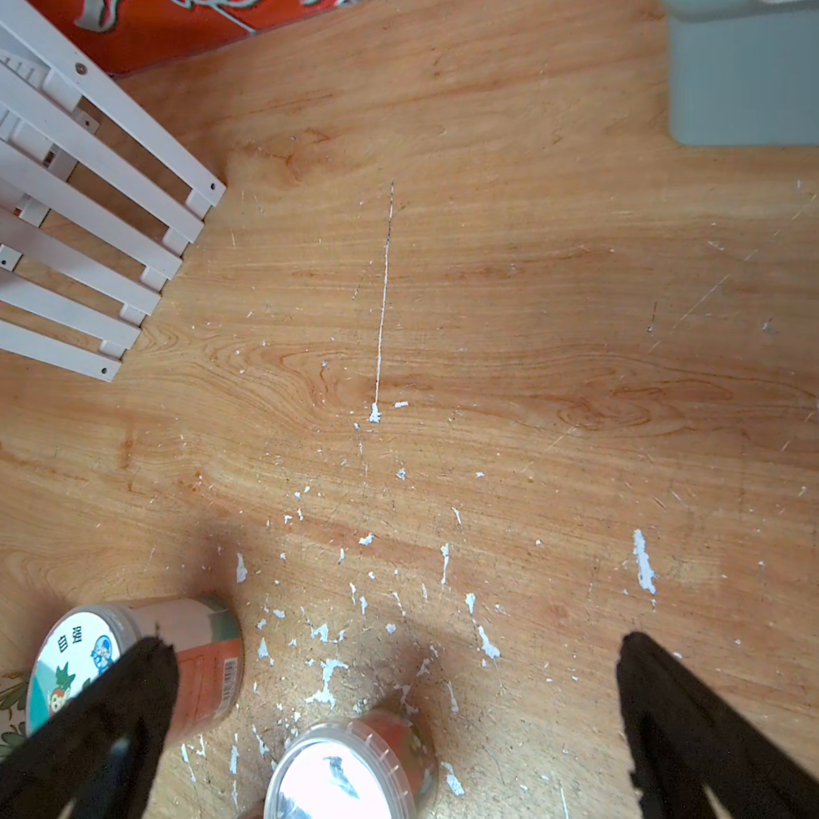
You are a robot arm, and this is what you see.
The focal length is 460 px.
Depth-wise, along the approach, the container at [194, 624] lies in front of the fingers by 5 in.
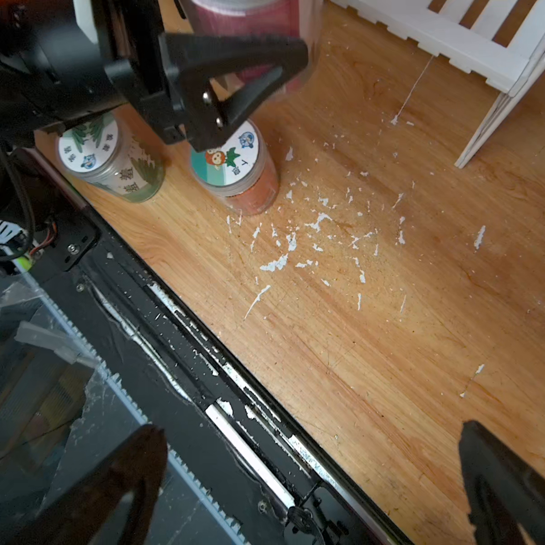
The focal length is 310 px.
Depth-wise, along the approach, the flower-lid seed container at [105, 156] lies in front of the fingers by 11 in.
